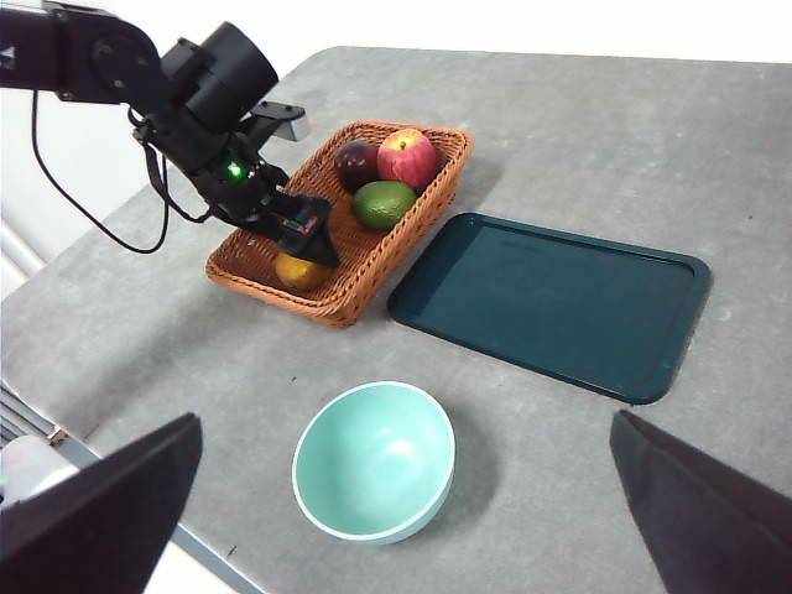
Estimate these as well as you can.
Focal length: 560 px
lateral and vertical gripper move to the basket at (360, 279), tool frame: left 4.2 cm, then down 10.1 cm
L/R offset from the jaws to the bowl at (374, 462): left 2.6 cm
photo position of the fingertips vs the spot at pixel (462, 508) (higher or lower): higher
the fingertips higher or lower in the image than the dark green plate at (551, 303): lower
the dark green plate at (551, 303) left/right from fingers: right 13.4 cm
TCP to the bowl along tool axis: 26.4 cm
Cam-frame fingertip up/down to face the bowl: down
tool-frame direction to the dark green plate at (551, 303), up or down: down
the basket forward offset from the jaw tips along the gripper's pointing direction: 38.4 cm
